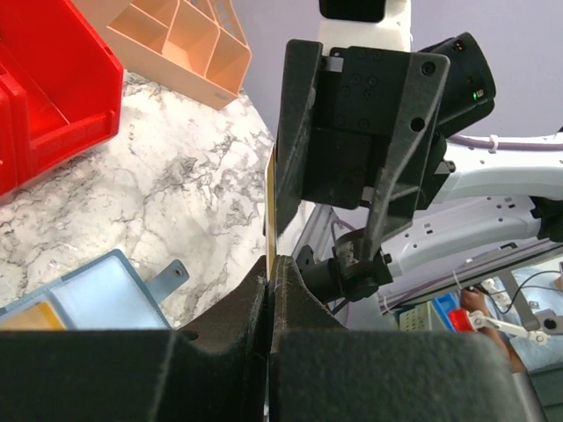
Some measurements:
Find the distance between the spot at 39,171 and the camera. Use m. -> It's 0.275 m away.
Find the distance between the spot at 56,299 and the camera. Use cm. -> Its depth is about 27.3 cm.
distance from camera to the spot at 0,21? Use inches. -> 12.7 in or so.
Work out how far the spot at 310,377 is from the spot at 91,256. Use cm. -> That's roughly 33.1 cm.
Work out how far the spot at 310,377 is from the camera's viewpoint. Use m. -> Its depth is about 0.031 m.
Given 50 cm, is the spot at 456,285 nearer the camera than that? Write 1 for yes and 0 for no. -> 0
